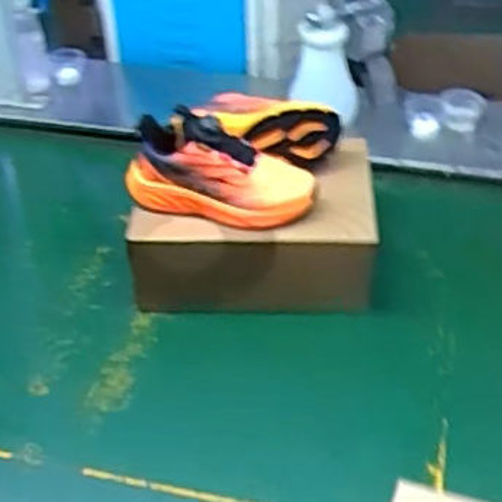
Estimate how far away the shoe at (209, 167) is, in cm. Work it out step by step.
Opposite edges: (138, 153), (314, 201)
Actual size parallel to the image plane ~ 21.3 cm
Size in pixels = sqrt((314 - 138)**2 + (201 - 153)**2) = 182 px
Focal length ~ 850 px
Depth = focal length * actual size / size in pixels = 850 * 21.3 / 182 = 99.5 cm
